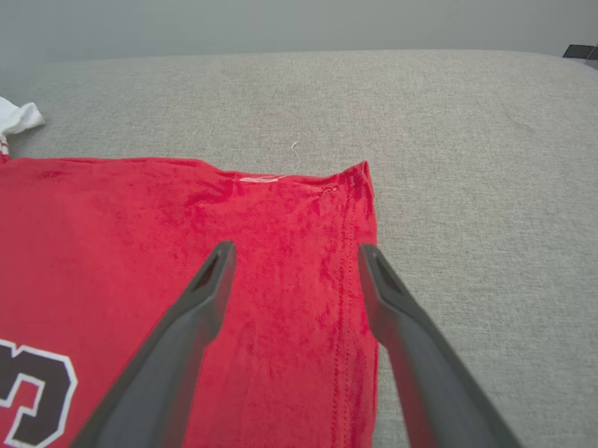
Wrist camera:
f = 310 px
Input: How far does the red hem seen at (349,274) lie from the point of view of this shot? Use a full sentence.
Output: The depth at the red hem seen at (349,274) is 0.169 m.
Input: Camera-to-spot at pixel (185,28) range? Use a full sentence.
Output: The spot at pixel (185,28) lies at roughly 0.514 m from the camera.
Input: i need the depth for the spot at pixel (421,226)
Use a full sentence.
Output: Seen from the camera, the spot at pixel (421,226) lies at a depth of 0.189 m.
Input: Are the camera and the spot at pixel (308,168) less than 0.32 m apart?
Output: yep
